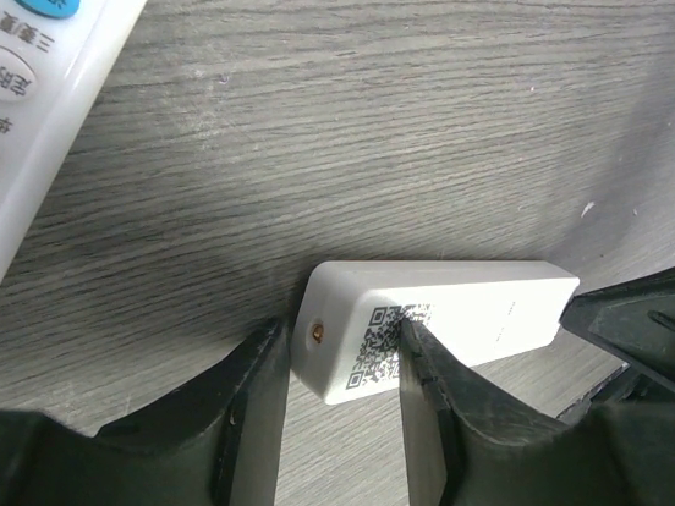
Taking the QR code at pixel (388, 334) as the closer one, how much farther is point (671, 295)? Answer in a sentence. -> Subtracting the depth of the QR code at pixel (388, 334) from that of point (671, 295) gives 6.6 cm.
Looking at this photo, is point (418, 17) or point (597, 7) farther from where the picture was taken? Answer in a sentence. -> When point (418, 17) and point (597, 7) are compared by camera distance, the farther is point (597, 7).
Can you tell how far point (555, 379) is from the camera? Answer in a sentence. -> From the lens, point (555, 379) is about 34.8 cm away.
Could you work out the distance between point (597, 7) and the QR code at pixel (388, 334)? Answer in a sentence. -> In the real scene, point (597, 7) and the QR code at pixel (388, 334) are separated by 13.2 cm, point to point.
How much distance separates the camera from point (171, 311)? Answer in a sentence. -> Point (171, 311) has a depth from the camera of 12.5 cm.
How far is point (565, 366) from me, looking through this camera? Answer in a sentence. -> The camera is separated from point (565, 366) by 34.7 cm.
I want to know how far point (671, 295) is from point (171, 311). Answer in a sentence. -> A straight line from point (671, 295) to point (171, 311) would be 19.8 cm long.
